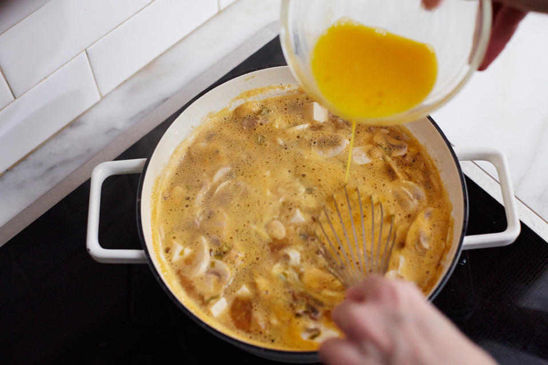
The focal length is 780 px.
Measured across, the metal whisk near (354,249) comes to 69 mm.
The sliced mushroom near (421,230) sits 713 mm from the camera.
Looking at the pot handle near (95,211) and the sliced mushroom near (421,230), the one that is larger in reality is the pot handle.
